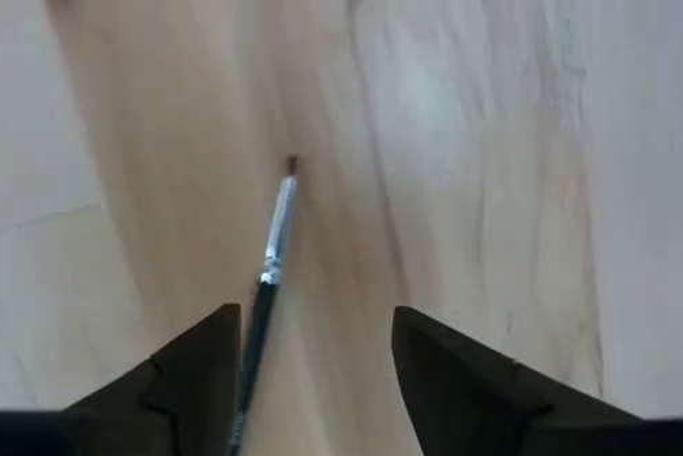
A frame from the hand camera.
How should the TCP move, along its own three axes, to reach the silver ferrule? No need to be exact. Don't use digits.
zero inches left, one inch up, one inch forward
Say whether the thin paintbrush is less than 0.5 inches from the pincer tips.
no
